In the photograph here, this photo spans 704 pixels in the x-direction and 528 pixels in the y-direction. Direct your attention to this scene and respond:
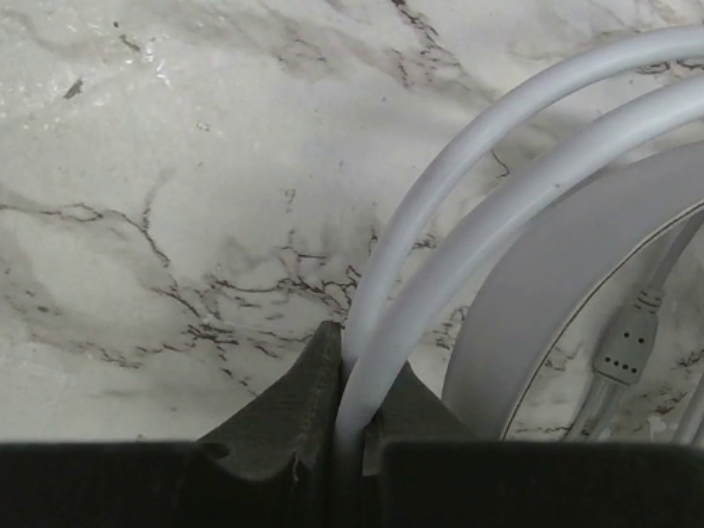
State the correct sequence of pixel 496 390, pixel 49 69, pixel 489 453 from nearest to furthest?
pixel 489 453
pixel 496 390
pixel 49 69

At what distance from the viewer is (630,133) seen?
0.084 meters

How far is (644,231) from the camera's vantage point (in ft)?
0.325

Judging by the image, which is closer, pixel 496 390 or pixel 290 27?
pixel 496 390

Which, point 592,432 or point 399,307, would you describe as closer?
point 399,307

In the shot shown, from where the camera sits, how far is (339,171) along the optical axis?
182mm

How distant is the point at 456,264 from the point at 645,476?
56 millimetres

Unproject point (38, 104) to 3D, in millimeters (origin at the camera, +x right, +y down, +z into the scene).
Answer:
(-84, -43, 167)

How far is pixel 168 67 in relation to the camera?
0.561 feet

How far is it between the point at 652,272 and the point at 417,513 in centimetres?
19.9

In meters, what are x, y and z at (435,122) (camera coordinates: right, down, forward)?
(0.026, -0.043, 0.184)

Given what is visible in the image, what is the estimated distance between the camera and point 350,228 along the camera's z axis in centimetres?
18.5

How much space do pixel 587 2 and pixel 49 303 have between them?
18.6 centimetres

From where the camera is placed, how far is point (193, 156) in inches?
6.89

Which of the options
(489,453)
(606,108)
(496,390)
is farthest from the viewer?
(606,108)

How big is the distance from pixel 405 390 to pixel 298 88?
0.109 metres

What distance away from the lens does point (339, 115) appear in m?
0.180

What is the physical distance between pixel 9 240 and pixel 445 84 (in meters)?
0.132

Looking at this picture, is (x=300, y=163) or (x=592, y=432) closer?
(x=300, y=163)

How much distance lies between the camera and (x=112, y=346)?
0.586 ft

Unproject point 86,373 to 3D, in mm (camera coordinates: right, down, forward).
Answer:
(-76, 31, 179)

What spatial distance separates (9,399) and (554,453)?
0.594 ft

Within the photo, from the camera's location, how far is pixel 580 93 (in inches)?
7.54
